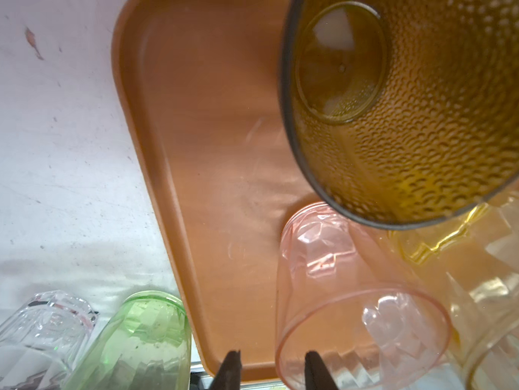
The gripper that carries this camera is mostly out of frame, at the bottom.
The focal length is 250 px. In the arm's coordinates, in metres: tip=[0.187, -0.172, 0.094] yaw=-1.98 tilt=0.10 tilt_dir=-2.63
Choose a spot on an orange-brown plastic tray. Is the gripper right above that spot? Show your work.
Orange-brown plastic tray: pixel (195, 52)
Where the gripper would land: (258, 236)
Error right in the picture ~ -0.027 m
Error up in the picture ~ 0.096 m
Picture right, in the arm's axes = (cos(yaw), sin(yaw)) = (cos(-1.98), sin(-1.98)) = (-0.398, -0.917)
Picture up, in the arm's axes = (-sin(yaw), cos(yaw)) = (0.917, -0.398)
Move = error right * picture right + error up * picture up = -0.027 * (-0.398, -0.917) + 0.096 * (0.917, -0.398) = (0.099, -0.013) m
Target = tip + move = (0.187, -0.172) + (0.099, -0.013) = (0.286, -0.185) m
Length of the move = sqrt(0.099**2 + (-0.013)**2) = 0.100 m
Lined up (within 0.02 m)? 0.100 >= 0.02, so no
